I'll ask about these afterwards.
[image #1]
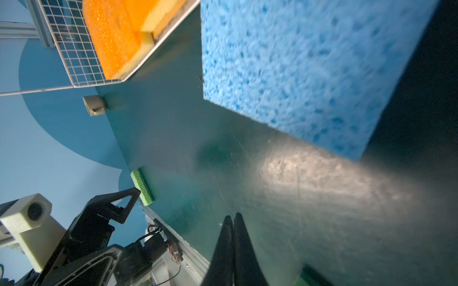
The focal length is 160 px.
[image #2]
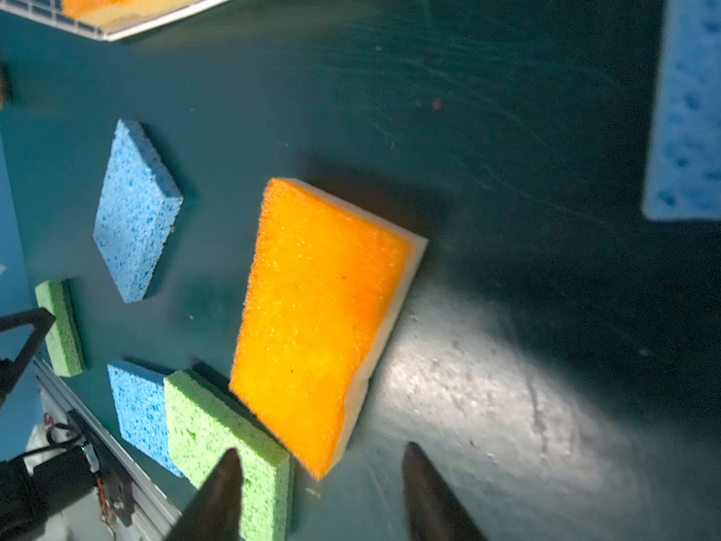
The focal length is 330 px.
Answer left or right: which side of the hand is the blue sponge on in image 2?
left
